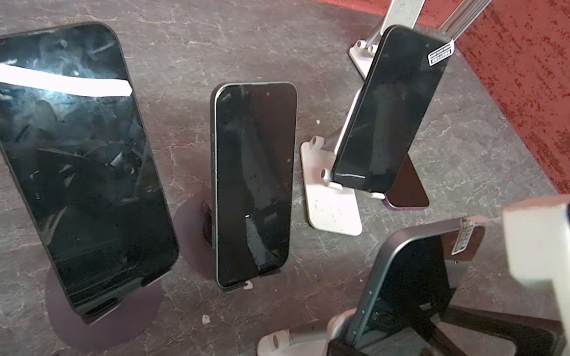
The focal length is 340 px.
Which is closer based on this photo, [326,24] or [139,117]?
[139,117]

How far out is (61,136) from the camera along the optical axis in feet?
0.541

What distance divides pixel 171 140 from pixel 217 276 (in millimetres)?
159

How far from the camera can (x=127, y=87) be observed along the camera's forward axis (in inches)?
7.30

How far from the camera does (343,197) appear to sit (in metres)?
0.411

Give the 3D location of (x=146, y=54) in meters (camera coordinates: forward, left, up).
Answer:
(0.399, 0.170, 0.142)

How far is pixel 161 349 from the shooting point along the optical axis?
25.4 centimetres

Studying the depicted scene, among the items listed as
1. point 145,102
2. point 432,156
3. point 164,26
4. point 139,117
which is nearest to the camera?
point 139,117

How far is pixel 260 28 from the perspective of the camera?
530 mm

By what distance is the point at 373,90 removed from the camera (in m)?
0.327

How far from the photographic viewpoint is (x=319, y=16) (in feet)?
2.046

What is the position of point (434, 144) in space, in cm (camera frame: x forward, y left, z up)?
(56.2, -22.5, 4.9)

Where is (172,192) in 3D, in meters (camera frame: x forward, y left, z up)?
(0.322, 0.110, -0.013)

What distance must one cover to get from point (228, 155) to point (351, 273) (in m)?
0.203

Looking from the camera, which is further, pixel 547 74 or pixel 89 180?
pixel 547 74

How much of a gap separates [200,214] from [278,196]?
0.093 meters

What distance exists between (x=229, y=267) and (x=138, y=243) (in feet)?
0.258

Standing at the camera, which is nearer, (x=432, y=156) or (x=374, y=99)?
(x=374, y=99)

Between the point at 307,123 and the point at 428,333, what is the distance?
0.290m

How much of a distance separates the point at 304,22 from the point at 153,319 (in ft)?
1.647

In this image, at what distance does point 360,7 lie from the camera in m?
0.730

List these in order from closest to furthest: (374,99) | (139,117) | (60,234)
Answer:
(60,234), (139,117), (374,99)

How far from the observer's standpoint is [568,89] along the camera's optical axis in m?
0.691
